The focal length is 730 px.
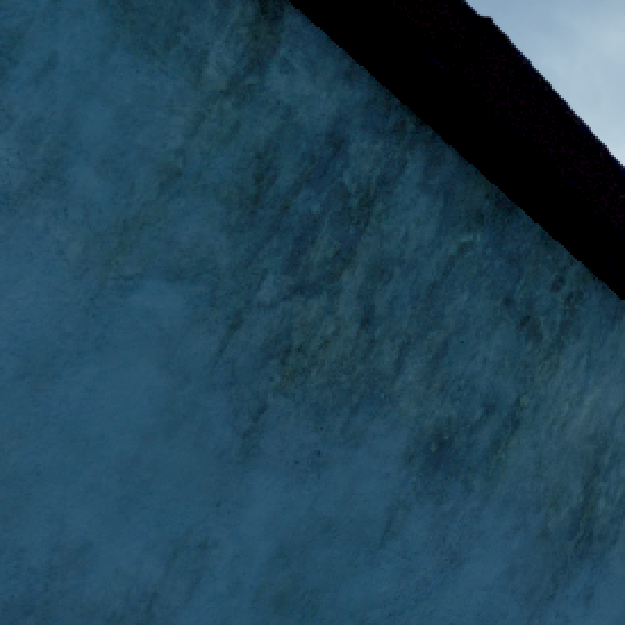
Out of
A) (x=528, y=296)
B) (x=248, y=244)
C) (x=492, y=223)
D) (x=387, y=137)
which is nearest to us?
(x=248, y=244)

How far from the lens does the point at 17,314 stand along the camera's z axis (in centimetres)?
135

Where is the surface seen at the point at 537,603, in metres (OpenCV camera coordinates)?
(0.67, 0.82, 2.38)

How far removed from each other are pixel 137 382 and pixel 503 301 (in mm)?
1022

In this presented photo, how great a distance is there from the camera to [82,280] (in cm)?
140

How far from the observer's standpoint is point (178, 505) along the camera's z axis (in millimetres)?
1639

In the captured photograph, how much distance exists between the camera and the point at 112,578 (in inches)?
63.0

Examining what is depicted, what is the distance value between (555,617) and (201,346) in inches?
60.9

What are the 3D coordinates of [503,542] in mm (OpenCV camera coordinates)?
(539, 615, 2234)

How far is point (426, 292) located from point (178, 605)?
2.93ft

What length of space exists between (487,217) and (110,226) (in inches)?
39.5

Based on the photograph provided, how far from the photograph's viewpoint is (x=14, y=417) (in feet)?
4.61

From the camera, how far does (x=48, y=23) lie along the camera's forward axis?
123 cm

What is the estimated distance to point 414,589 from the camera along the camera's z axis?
2.08m

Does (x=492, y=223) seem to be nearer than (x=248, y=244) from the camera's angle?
No

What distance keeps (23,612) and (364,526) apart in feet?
2.62

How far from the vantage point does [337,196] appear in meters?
1.65

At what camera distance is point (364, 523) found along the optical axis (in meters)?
1.94

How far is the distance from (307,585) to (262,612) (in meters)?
0.12

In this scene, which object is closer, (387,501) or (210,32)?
(210,32)

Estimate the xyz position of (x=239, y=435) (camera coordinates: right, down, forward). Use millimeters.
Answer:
(-160, 247, 1675)

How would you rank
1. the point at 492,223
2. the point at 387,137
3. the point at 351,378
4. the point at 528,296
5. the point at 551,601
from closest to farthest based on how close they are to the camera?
1. the point at 387,137
2. the point at 351,378
3. the point at 492,223
4. the point at 528,296
5. the point at 551,601

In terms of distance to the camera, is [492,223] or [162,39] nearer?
[162,39]
